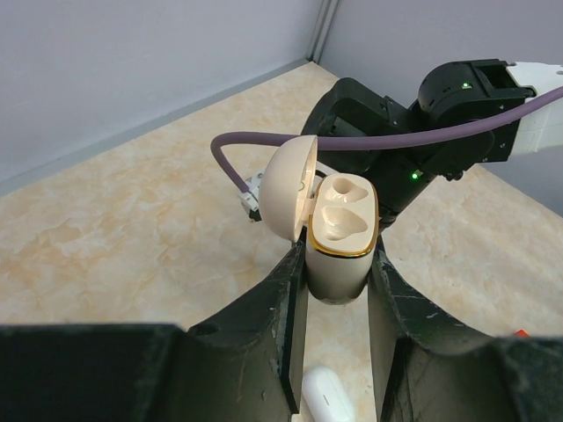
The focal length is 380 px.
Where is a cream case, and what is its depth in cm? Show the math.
Position in the image: (339, 214)
Endpoints: (280, 146), (365, 275)
Apparent size = sqrt((365 - 280)^2 + (275 - 146)^2) = 154 px
True size: about 5.0 cm
Depth = focal length * true size / apparent size = 380 * 5.0 / 154 = 12.3 cm
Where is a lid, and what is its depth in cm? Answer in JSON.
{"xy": [287, 180], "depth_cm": 11.5}
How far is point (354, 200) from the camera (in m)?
0.133
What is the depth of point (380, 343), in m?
0.092
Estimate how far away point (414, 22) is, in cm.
78.9
